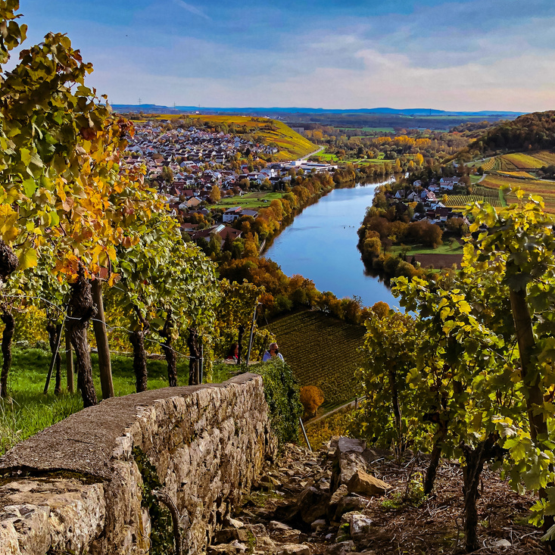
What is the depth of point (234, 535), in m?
5.352
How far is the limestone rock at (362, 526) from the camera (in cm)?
539.6
